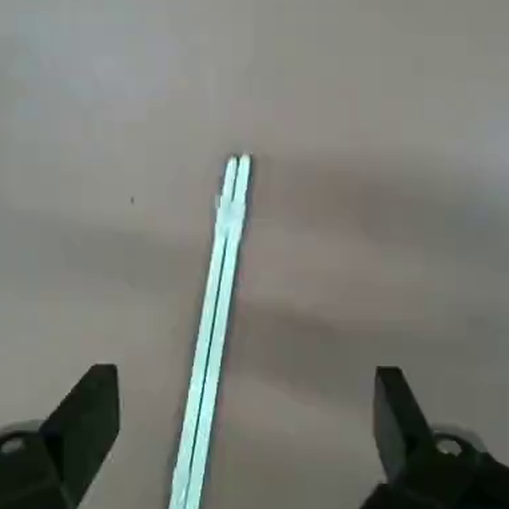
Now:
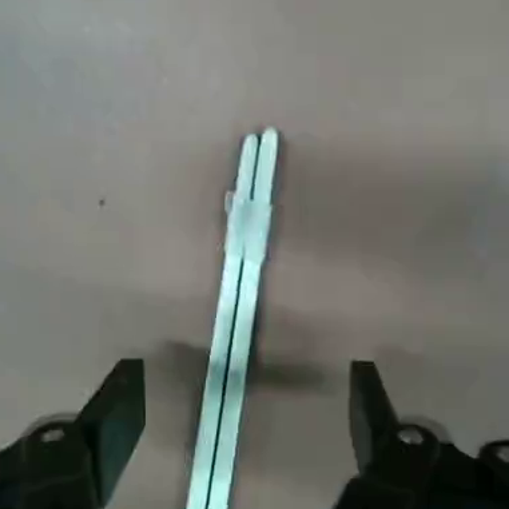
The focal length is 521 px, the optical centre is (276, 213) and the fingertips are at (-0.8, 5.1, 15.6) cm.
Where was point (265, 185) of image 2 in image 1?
[242, 190]
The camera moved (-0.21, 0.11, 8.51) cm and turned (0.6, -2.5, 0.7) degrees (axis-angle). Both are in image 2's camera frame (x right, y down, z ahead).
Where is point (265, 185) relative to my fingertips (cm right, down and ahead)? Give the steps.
Same point in image 1: (242, 190)
Lens distortion: small, but there's too little parallax to triangulate reliably
Depth by eye ~ 16.4 cm
Right of the camera = (x - centre x) * depth / focal length = (265 - 276) * 16.4 / 521 = -0.3 cm
Down from the camera = (y - centre y) * depth / focal length = (185 - 213) * 16.4 / 521 = -0.9 cm
Offset = (right, down, depth) - fingertips = (-0.3, -0.9, 16.4) - (-0.8, 5.1, 15.6) = (0.5, -6.0, 0.8) cm
Is that point where the fingertips would close? no
